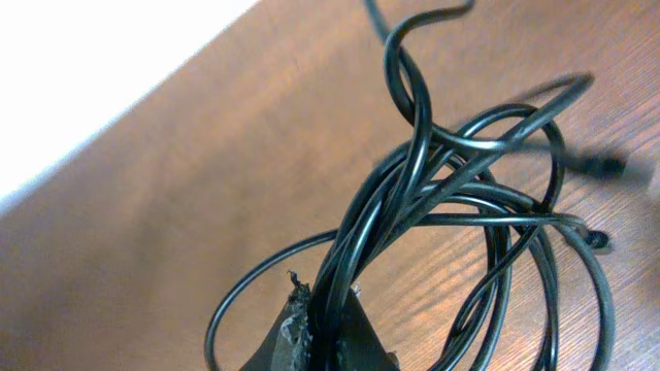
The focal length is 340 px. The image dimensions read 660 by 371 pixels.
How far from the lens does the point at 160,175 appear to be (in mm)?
403

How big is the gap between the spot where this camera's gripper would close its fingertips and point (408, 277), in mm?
230

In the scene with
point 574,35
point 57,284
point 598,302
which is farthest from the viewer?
point 57,284

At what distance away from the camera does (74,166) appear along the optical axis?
0.44 m

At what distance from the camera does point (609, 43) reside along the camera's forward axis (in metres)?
0.32

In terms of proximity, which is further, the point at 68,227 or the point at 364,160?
the point at 68,227

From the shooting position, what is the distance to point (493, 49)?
342 mm

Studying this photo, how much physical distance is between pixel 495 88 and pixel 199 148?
0.33m

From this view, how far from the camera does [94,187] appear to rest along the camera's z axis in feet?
1.39

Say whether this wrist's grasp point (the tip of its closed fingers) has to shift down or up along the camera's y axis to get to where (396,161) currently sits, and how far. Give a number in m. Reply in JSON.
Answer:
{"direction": "up", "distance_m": 0.040}

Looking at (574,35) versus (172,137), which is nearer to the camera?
(574,35)

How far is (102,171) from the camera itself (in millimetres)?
427

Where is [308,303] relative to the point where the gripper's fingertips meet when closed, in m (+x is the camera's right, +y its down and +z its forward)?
(-0.004, -0.005, -0.015)

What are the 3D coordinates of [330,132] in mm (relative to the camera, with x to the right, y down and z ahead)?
(0, -58, 363)

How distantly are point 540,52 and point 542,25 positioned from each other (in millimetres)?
31

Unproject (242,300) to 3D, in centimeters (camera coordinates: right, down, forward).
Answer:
(-8.9, 11.6, 34.0)

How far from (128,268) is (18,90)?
222mm

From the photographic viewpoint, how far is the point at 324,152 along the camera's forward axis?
359mm

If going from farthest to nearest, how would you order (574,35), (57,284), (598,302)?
(57,284) > (574,35) > (598,302)

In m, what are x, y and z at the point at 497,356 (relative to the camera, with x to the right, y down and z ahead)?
(0.138, 0.141, 0.275)

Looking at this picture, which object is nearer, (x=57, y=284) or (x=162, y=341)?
(x=162, y=341)

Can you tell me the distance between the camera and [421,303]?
0.30 meters

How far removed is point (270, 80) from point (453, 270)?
289 millimetres

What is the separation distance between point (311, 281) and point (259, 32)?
0.31m

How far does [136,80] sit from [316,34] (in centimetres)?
23.6

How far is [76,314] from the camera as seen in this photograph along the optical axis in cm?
38.4

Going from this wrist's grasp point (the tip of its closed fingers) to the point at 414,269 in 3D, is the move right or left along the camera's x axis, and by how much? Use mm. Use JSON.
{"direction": "right", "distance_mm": 78}
